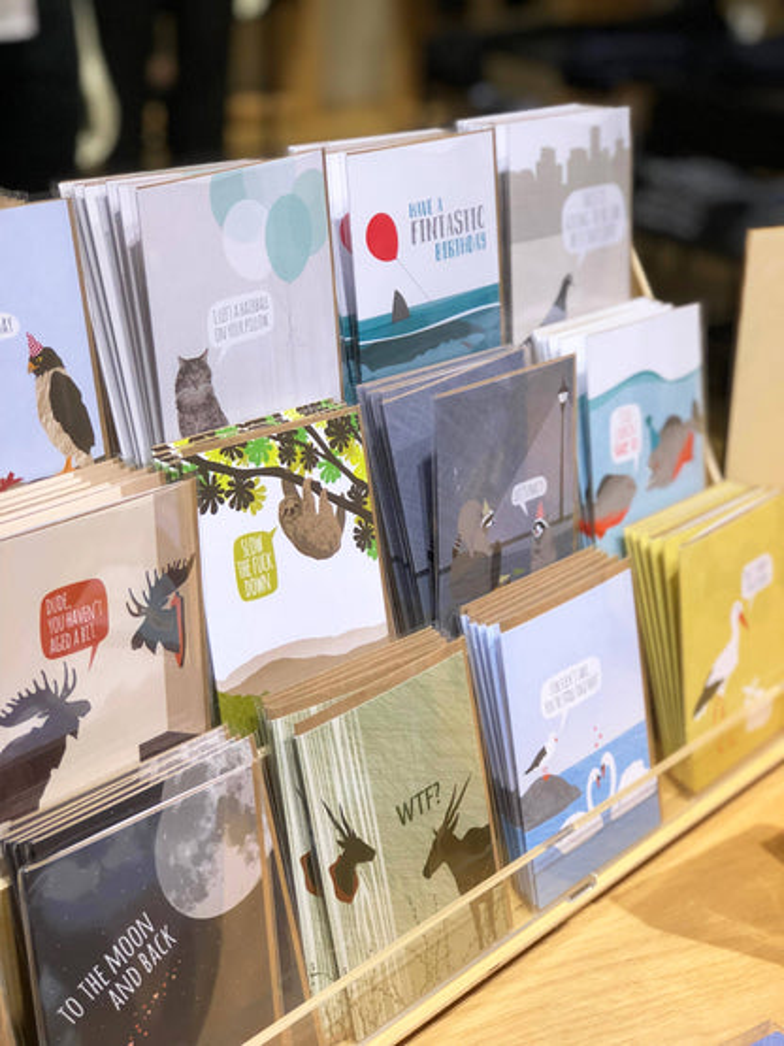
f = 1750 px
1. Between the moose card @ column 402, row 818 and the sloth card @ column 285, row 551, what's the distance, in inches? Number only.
6
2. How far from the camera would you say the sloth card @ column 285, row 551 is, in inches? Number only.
38
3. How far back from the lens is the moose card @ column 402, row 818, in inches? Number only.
38
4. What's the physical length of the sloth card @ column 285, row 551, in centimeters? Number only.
15
